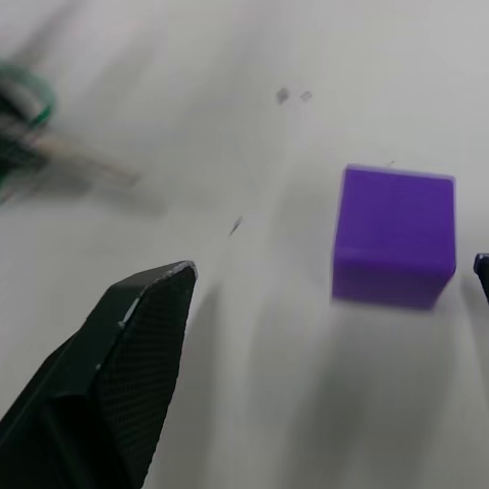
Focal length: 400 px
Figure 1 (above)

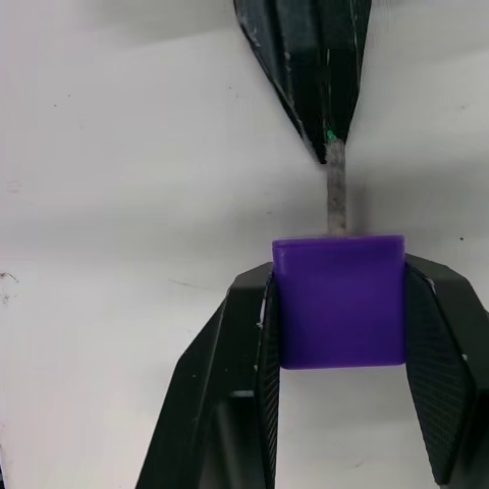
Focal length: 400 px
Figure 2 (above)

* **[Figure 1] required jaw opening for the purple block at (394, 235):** 2.8 cm
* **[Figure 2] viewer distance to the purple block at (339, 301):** 8.5 cm
